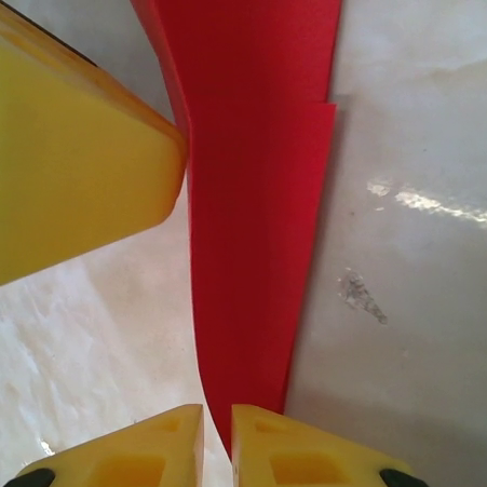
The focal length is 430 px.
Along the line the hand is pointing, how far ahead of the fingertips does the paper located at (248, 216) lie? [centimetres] roughly 2.1 centimetres
